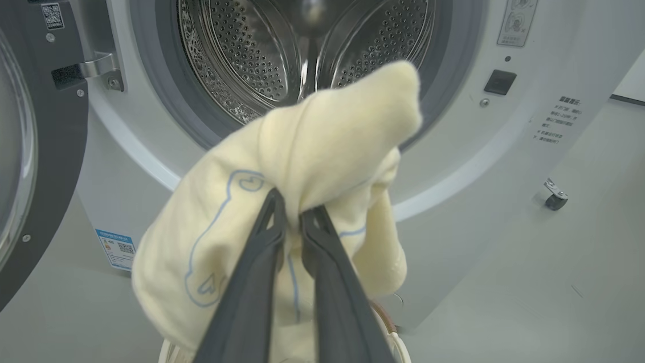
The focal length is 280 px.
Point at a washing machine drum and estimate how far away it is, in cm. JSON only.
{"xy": [266, 29], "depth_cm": 60.7}
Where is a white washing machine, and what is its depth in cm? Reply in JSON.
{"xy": [81, 41], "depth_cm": 25.7}
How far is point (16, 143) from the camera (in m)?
0.214
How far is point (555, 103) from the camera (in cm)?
25.4
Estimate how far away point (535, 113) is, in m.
0.264
